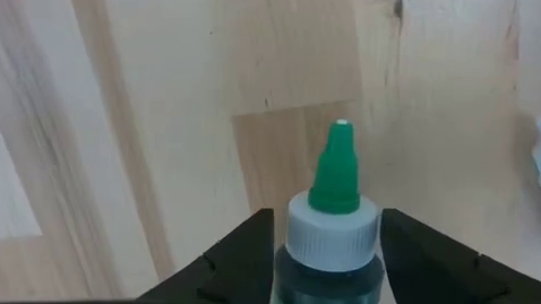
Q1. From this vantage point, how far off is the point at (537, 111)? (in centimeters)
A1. 11 cm

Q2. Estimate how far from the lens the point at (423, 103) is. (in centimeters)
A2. 11 cm

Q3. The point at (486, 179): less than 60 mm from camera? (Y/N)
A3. N

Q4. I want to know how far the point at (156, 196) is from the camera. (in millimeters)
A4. 137 mm

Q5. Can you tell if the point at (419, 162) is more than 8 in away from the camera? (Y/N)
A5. N

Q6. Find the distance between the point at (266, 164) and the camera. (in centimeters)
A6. 13 cm

